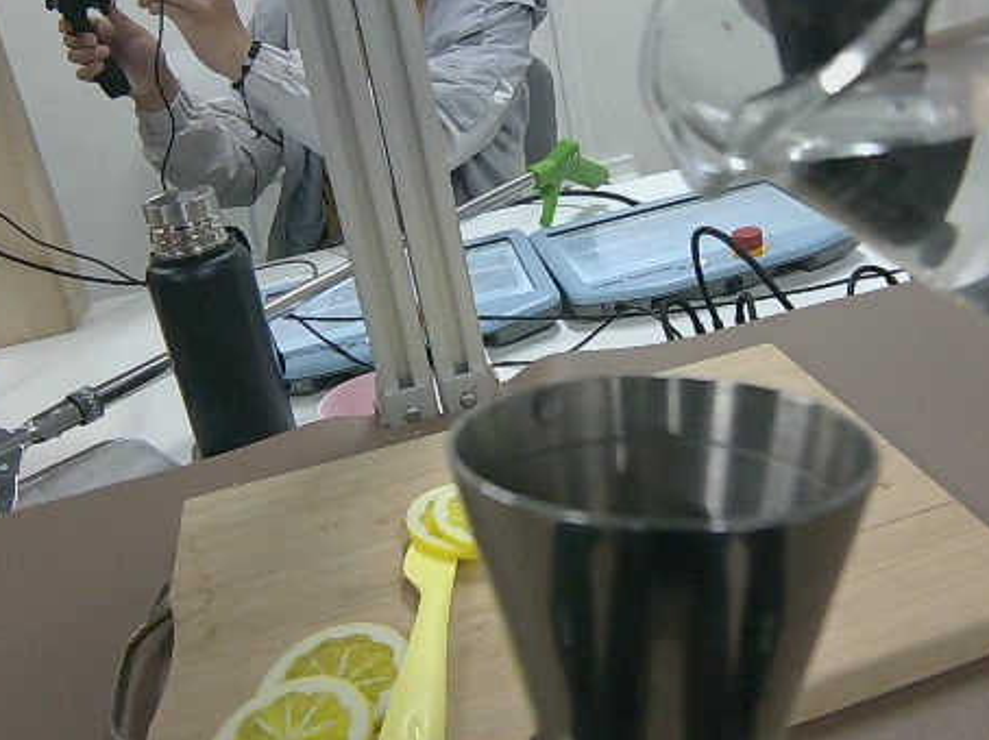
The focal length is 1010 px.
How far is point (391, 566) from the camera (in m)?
0.44
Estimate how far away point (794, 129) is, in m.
0.13
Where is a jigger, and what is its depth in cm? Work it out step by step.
Position in the image: (687, 543)
Edge pixels: (489, 569), (839, 569)
Apparent span = 839 - 489 = 350 px
True span ≈ 4.4 cm
Distance = focal length * true span / apparent span = 1010 * 4.4 / 350 = 12.7 cm
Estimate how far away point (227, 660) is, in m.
0.40
